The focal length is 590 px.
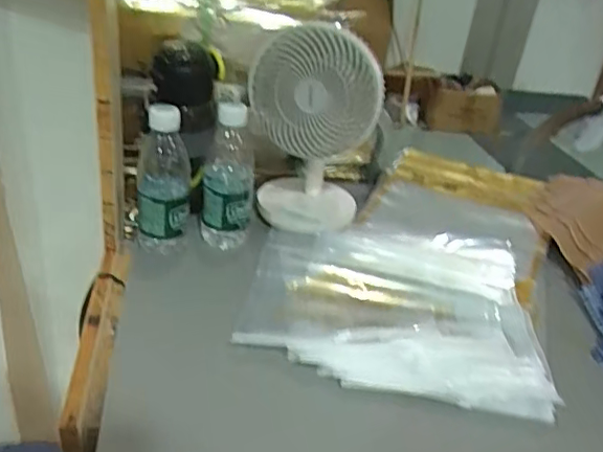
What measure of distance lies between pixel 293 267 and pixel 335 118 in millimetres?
193

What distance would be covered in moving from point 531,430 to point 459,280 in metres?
0.182

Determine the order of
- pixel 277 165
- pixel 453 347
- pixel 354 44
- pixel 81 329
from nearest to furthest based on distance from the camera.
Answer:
pixel 453 347, pixel 81 329, pixel 354 44, pixel 277 165

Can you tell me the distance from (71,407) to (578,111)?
2.885 ft

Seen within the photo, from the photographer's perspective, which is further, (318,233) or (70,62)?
(318,233)

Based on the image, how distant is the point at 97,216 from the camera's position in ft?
2.301

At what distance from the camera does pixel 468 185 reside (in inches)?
36.61

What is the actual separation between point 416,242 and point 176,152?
308mm

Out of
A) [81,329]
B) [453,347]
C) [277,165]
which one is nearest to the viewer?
[453,347]

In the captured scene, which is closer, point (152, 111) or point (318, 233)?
point (152, 111)

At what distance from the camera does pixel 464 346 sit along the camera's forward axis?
21.44 inches

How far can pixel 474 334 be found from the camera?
55.1 centimetres

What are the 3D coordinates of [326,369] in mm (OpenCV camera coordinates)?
(23, 135, 555)

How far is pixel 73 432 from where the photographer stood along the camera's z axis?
490 mm

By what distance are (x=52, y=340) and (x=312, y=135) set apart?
0.451 metres

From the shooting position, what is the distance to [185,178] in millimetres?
697

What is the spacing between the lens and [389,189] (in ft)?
2.959

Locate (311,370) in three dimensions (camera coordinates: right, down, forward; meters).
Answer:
(0.009, 0.138, 0.564)

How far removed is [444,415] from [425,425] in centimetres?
2.0

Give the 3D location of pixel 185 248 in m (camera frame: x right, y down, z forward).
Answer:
(-0.146, 0.028, 0.745)

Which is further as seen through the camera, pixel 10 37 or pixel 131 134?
pixel 131 134

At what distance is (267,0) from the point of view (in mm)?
846

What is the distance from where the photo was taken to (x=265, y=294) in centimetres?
63.8
